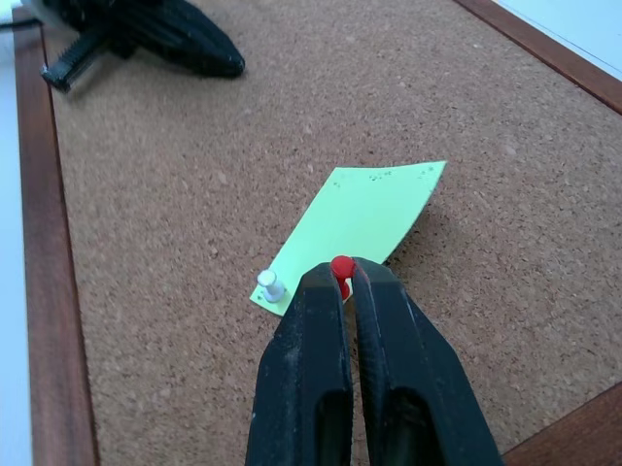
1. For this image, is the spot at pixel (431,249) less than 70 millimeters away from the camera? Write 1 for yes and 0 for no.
0
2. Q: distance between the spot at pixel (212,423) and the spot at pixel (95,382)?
44 millimeters
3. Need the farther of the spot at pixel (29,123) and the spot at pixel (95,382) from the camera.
the spot at pixel (29,123)
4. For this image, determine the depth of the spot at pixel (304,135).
190 millimeters
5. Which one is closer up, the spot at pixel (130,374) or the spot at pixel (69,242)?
the spot at pixel (130,374)
